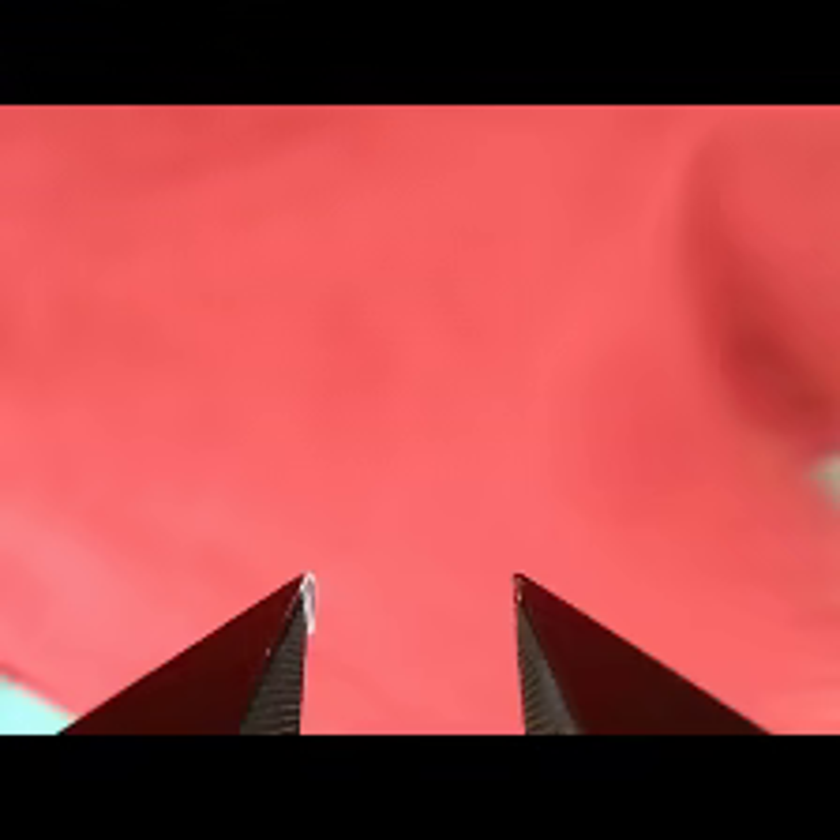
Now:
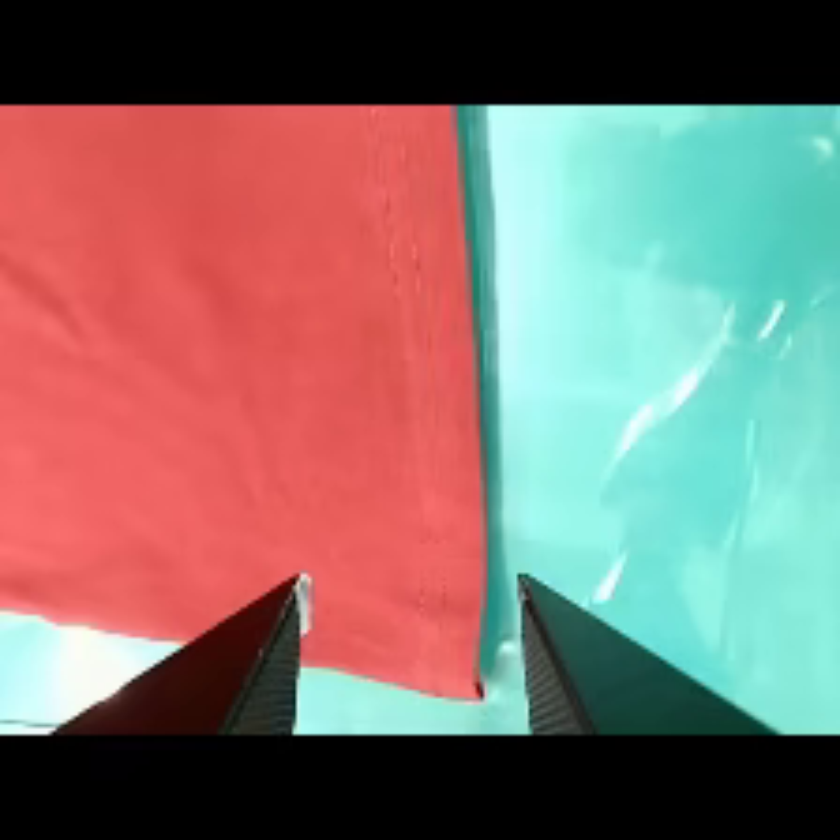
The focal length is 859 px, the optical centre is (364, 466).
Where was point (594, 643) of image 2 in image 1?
on the gripper
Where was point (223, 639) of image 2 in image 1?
on the gripper
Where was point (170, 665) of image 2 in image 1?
on the gripper
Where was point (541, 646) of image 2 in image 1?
on the gripper
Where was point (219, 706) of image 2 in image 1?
on the gripper
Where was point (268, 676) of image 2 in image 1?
on the gripper
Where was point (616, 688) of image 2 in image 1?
on the gripper
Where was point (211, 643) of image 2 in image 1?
on the gripper
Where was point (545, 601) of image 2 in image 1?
on the gripper
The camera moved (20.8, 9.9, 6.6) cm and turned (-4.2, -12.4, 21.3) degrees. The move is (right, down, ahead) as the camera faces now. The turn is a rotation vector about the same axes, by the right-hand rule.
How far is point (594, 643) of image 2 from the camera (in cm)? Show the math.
Match in image 1: it moves with the camera, so can't triangulate
Depth by eye ~ 13.3 cm
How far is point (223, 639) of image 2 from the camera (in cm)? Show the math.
Match in image 1: it moves with the camera, so can't triangulate
Depth by eye ~ 13.3 cm
